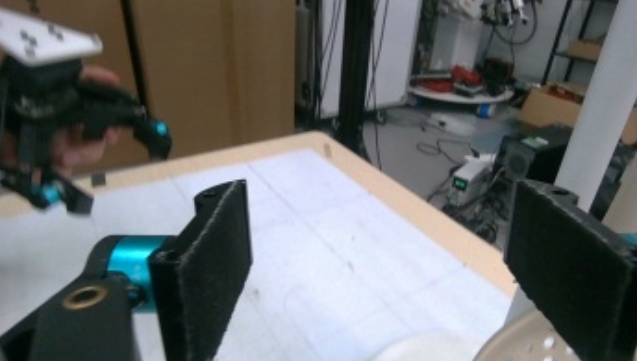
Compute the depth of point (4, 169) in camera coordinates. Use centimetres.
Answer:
Approximately 28.4 cm.
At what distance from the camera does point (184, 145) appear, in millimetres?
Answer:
Somewhere near 1974 mm.
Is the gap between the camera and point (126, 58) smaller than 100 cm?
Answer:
no
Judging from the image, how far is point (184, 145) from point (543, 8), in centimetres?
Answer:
Approximately 275.1 cm.
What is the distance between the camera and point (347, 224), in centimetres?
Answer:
I'd estimate 56.6 cm.
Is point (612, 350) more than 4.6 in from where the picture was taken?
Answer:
no
